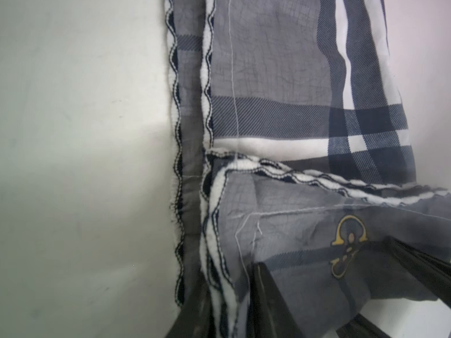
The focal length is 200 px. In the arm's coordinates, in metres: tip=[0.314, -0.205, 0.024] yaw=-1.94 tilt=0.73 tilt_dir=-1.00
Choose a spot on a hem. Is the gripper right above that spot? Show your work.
Hem: pixel (216, 269)
Where the gripper would land: (237, 271)
Gap right in the picture: about -0.018 m
Gap up in the picture: about 0.010 m
Picture right, in the arm's axes = (cos(yaw), sin(yaw)) = (cos(-1.94), sin(-1.94)) = (-0.361, -0.933)
Picture up, in the arm's axes = (-sin(yaw), cos(yaw)) = (0.933, -0.361)
Move = gap right * picture right + gap up * picture up = -0.018 * (-0.361, -0.933) + 0.010 * (0.933, -0.361) = (0.016, 0.013) m
New position = tip + move = (0.314, -0.205) + (0.016, 0.013) = (0.330, -0.192) m
Length of the move = sqrt(0.016^2 + 0.013^2) = 0.021 m
Lined up (within 0.02 m)? 0.021 >= 0.02, so no
